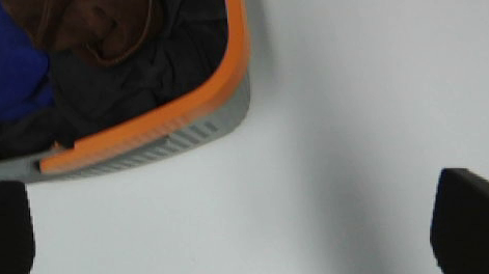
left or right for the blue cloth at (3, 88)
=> left
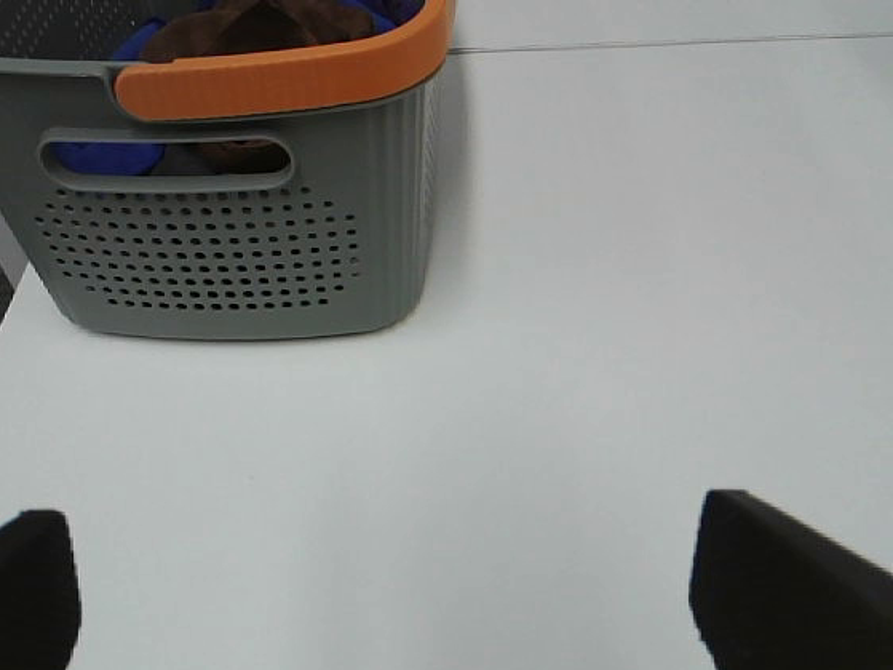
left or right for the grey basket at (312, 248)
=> left
